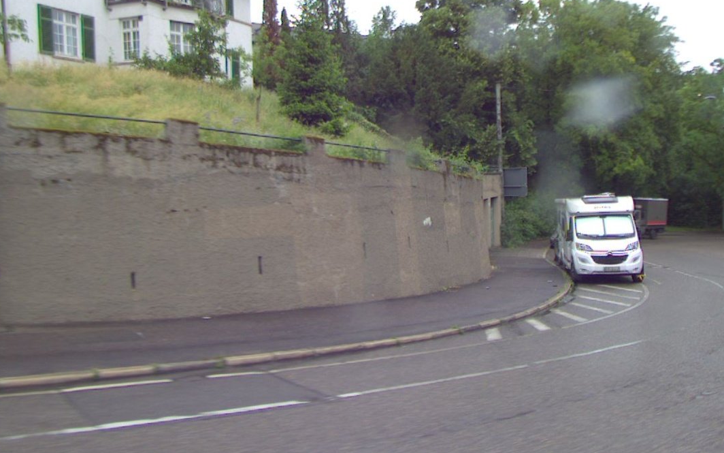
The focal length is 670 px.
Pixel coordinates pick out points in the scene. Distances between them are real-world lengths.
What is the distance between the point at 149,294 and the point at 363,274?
5004mm

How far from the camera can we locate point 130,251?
1083 cm

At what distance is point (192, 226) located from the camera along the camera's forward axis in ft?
38.0

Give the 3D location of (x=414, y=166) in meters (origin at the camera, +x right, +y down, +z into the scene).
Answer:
(1.32, -1.44, 16.73)

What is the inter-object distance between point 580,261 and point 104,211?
48.4 feet

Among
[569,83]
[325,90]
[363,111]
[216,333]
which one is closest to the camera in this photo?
[216,333]

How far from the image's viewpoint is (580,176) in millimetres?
54520

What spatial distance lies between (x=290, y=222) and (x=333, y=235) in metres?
1.24

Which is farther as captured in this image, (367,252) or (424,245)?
(424,245)

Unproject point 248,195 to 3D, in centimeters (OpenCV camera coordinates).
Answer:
(-211, -55, 1238)

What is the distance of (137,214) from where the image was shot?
35.9 feet

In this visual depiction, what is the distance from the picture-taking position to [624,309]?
13.0m

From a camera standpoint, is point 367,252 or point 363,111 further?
point 363,111

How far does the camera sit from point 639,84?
52859 millimetres

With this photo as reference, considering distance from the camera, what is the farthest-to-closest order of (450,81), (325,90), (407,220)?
(450,81) > (325,90) > (407,220)

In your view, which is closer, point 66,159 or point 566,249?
point 66,159

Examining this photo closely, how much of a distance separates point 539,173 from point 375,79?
21200mm

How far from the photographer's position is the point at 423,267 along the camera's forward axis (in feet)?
54.8

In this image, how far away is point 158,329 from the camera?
953cm

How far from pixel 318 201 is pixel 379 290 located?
2661 mm

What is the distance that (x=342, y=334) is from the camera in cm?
984

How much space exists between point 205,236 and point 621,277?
13.4 metres

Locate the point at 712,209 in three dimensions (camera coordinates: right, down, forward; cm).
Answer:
(3309, -156, 6373)
